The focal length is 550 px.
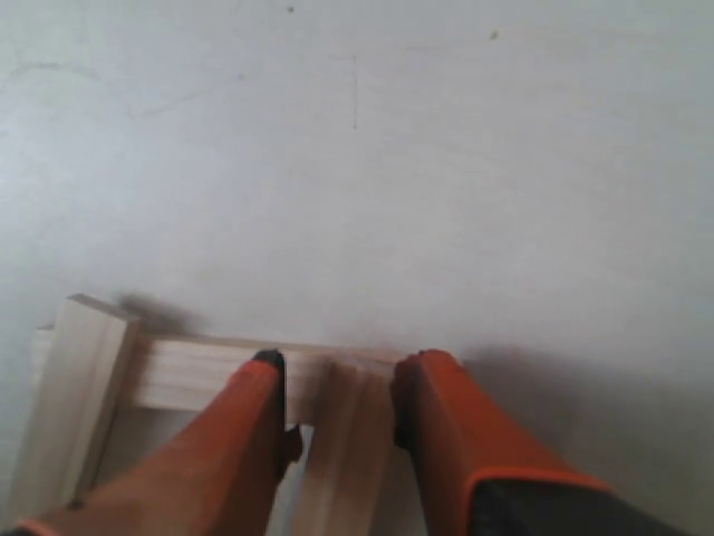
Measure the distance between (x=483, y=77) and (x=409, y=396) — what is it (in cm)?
7.2

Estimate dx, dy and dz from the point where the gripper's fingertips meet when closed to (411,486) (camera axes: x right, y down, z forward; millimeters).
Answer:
(13, 24, 8)

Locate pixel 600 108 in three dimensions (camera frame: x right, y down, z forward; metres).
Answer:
(0.053, -0.029, 0.119)

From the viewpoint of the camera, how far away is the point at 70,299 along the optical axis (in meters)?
0.125

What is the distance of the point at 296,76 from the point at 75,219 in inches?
2.57

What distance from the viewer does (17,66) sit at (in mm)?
138

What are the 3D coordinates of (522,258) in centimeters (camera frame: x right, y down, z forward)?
(3.7, 0.3, 12.3)

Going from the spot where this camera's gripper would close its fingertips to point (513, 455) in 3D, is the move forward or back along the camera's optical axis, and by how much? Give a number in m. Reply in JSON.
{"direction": "back", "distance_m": 0.042}

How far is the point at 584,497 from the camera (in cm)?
6.8

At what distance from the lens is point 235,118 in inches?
5.14

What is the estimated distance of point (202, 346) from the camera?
12.7 centimetres

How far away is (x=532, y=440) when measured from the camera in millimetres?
83

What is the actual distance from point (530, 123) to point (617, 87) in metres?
0.019

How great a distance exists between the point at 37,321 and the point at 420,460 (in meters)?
0.101

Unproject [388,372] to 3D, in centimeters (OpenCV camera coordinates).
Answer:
(0.7, 2.7, 11.8)

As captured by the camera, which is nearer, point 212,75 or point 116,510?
point 116,510

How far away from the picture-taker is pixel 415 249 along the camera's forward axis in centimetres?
12.6

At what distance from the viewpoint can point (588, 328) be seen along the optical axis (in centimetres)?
12.2

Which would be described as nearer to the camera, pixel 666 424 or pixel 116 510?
pixel 116 510

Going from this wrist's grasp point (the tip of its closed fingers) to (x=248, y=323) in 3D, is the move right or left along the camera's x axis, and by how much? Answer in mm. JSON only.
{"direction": "left", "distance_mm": 25}

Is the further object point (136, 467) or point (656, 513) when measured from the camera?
point (656, 513)

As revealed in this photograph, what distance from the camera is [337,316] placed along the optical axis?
0.128 m

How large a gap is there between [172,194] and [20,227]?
4.2cm

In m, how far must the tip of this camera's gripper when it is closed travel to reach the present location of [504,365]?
0.035

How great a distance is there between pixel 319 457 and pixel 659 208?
0.296 ft
